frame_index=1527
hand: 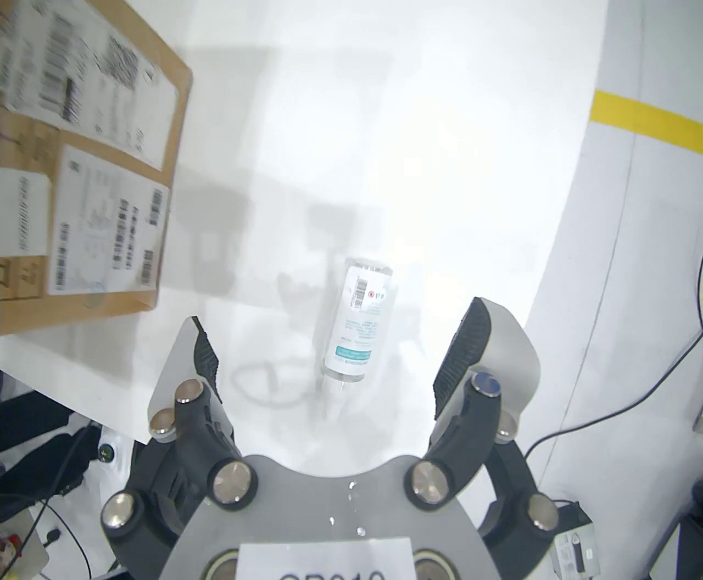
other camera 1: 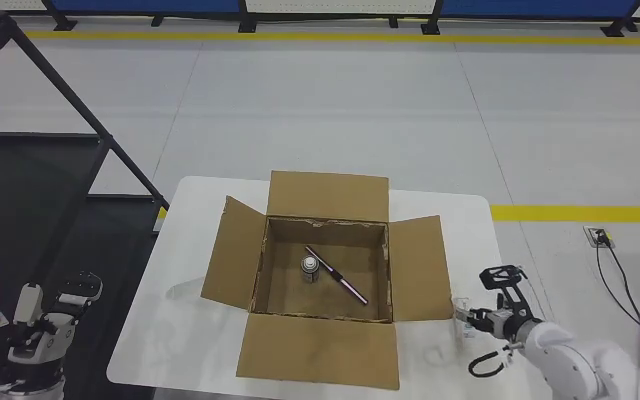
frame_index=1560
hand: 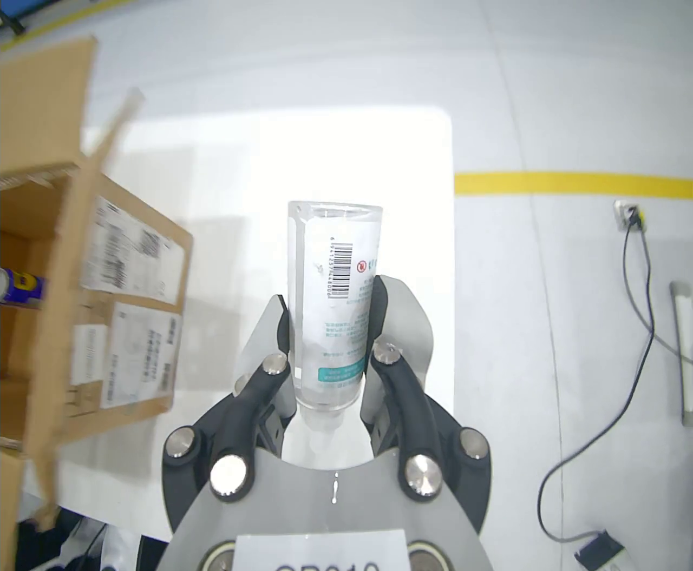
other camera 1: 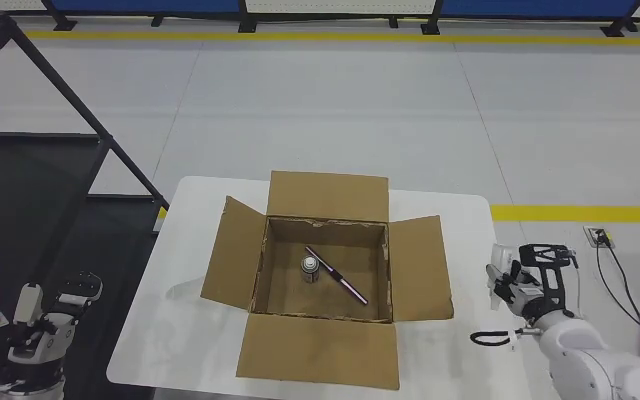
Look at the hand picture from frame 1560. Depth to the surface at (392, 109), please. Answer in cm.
That's 38 cm.
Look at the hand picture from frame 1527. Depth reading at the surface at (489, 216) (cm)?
Roughly 22 cm.
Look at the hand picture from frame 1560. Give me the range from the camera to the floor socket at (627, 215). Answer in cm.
Roughly 88 cm from the viewpoint.
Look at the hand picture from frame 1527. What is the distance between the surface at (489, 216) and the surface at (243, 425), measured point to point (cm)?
I'd say 30 cm.
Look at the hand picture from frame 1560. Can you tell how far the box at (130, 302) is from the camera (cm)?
It's roughly 25 cm from the lens.
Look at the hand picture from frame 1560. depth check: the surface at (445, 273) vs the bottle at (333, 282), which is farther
The surface at (445, 273) lies farther out.
